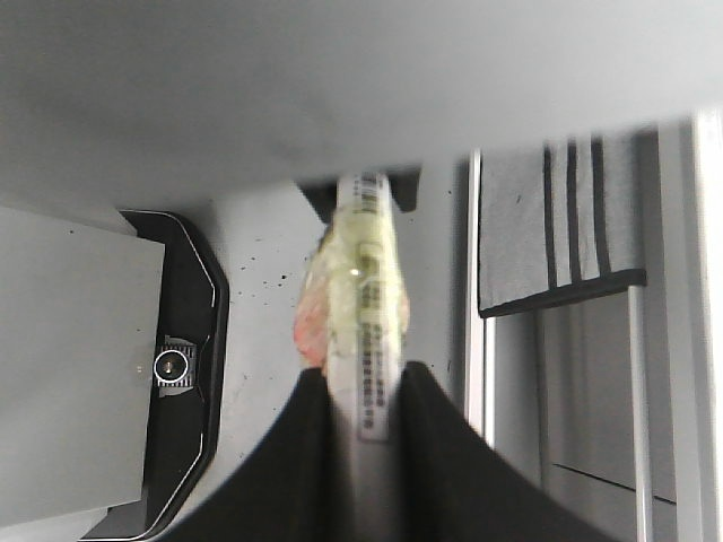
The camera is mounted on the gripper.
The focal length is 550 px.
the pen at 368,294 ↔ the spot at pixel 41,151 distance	6.0 cm.
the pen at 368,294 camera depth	10.9 cm.
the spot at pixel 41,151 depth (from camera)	7.3 cm.
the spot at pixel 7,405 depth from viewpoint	53.4 cm.
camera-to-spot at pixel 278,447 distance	8.3 cm.
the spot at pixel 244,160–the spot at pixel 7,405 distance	57.7 cm.
